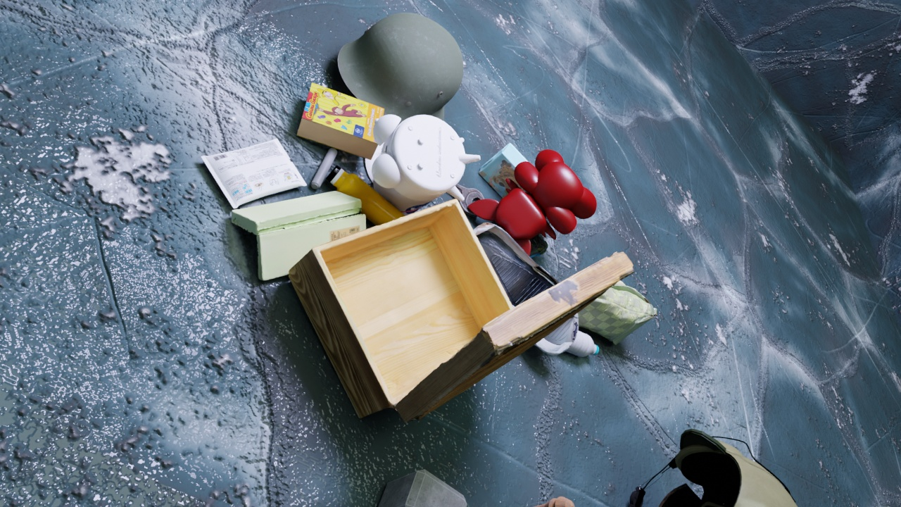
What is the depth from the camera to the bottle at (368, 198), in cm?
103.7
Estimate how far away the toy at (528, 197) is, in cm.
119.4
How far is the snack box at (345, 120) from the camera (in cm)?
106.5
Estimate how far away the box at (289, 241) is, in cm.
94.2
